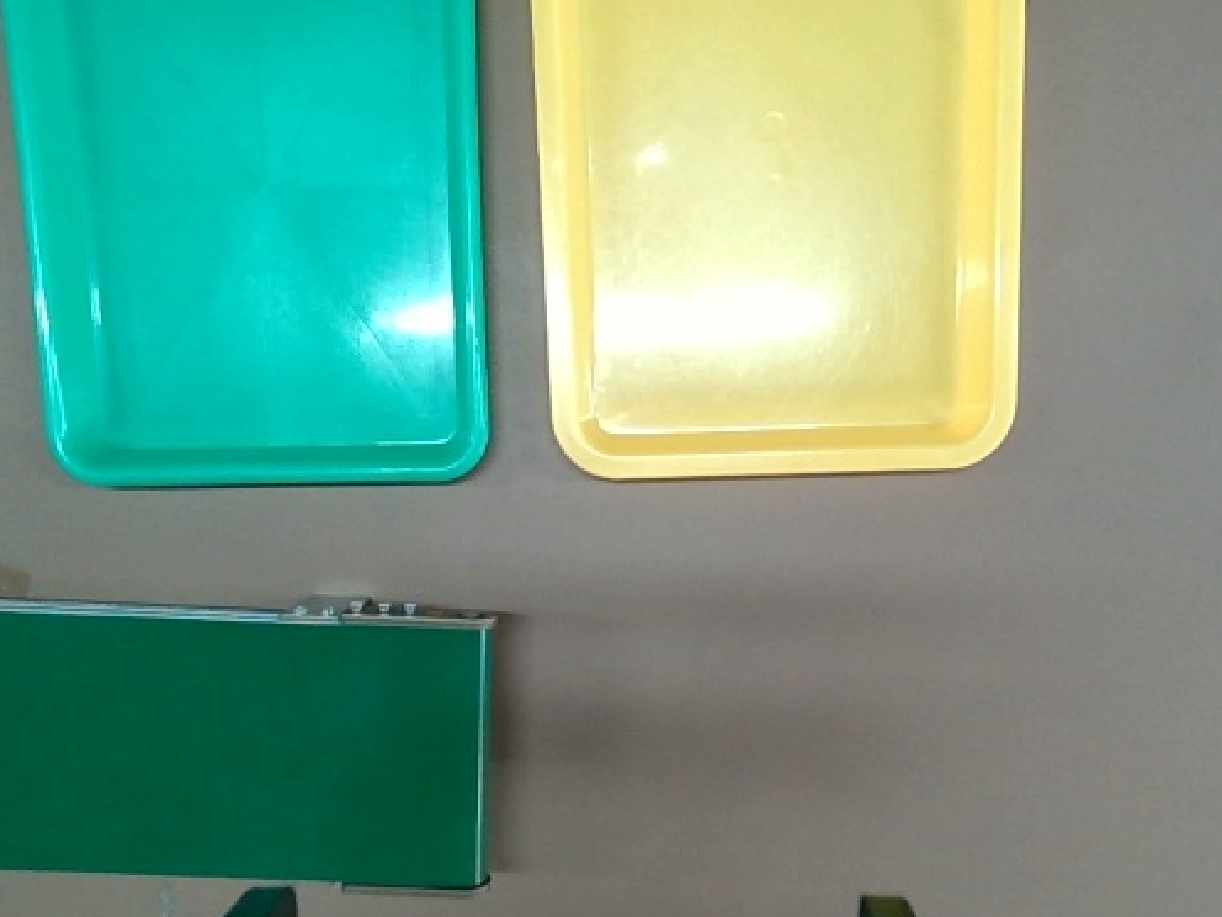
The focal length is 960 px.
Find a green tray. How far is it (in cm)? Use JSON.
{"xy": [252, 146], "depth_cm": 54.2}
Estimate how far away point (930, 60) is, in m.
0.54
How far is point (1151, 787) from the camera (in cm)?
60.2
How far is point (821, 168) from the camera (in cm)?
54.6
